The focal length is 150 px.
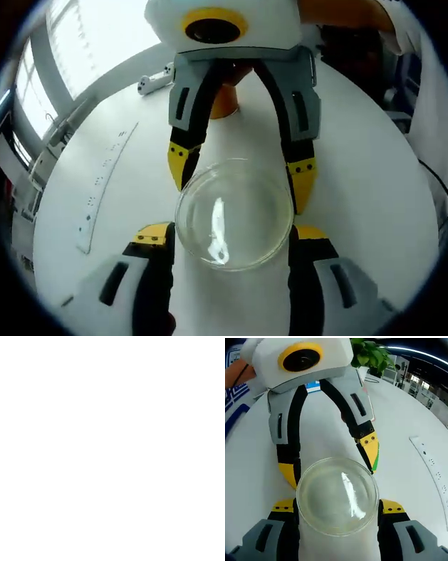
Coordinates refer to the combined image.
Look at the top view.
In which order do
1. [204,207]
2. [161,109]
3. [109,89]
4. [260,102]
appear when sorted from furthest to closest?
[109,89], [161,109], [260,102], [204,207]

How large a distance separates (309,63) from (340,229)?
14.4 cm

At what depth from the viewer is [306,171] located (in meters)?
0.102

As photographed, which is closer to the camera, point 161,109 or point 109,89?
point 161,109

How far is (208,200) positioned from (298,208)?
0.284 feet

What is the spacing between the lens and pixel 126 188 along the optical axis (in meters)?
0.185

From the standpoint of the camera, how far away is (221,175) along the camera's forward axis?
0.164 meters

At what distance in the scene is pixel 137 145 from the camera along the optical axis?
24.0 centimetres

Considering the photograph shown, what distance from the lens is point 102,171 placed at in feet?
0.732

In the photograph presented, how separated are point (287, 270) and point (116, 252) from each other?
7.52 inches

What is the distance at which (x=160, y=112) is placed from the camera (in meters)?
0.293

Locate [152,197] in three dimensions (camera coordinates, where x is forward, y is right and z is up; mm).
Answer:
(168, -88, -36)

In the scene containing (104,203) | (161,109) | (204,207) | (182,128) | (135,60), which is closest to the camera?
(182,128)

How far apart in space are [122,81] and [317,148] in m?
1.449

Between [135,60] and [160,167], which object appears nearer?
[160,167]

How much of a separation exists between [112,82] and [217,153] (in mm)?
1424

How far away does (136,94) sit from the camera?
452 millimetres

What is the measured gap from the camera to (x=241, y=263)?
110 millimetres

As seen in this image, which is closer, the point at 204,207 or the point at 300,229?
the point at 300,229

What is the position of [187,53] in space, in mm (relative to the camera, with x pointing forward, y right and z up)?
(75, -25, 74)

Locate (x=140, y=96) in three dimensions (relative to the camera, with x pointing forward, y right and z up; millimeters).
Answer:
(409, -283, 233)

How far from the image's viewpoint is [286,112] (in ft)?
0.297

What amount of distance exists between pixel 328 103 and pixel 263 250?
0.268 m
